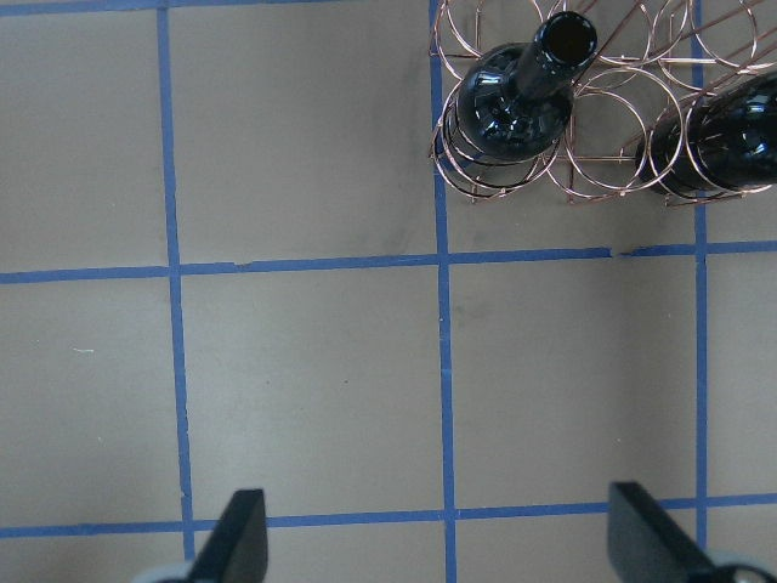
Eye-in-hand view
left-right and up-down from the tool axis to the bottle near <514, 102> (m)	right 0.06 and up 0.15
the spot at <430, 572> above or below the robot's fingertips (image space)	below
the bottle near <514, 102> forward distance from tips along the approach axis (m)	0.17
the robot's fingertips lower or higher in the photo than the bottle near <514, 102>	lower
